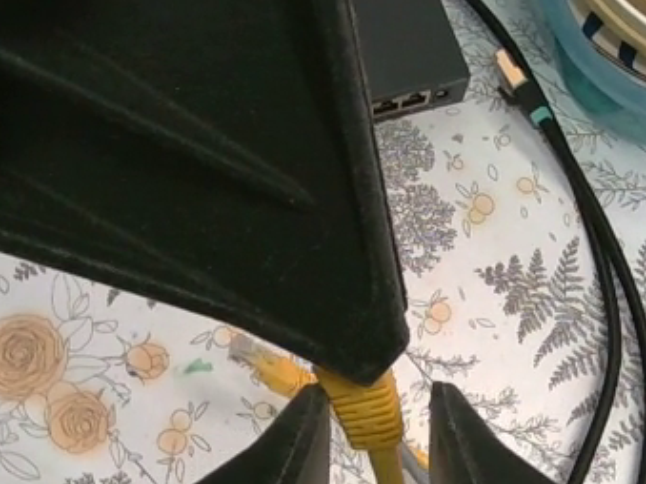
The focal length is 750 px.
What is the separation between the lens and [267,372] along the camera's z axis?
340mm

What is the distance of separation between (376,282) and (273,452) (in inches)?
1.25

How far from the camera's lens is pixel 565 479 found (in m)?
0.32

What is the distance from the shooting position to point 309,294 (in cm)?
11.9

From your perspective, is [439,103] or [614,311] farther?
[439,103]

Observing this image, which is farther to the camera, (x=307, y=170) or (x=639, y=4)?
(x=639, y=4)

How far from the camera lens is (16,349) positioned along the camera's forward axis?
1.141 feet

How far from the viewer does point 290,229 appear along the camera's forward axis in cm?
11.3

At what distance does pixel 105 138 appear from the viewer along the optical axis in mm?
105

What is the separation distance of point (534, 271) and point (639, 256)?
5.4 cm

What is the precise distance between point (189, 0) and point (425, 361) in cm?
26.8

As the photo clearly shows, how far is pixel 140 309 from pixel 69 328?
33mm

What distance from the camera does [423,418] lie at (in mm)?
334

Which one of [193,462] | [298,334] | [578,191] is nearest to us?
[298,334]

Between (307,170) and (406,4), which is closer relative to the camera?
(307,170)

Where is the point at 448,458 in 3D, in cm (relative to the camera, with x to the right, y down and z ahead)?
(1.7, 3.0, 10.0)

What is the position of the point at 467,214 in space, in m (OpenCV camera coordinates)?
(0.072, -0.013, 0.367)

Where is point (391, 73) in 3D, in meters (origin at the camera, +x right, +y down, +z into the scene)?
(0.034, -0.080, 0.365)

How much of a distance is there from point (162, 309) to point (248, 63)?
0.27 m

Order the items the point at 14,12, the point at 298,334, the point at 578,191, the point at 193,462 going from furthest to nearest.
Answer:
1. the point at 578,191
2. the point at 193,462
3. the point at 298,334
4. the point at 14,12

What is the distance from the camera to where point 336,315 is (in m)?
0.12

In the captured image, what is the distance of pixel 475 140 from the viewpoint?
38.1 centimetres
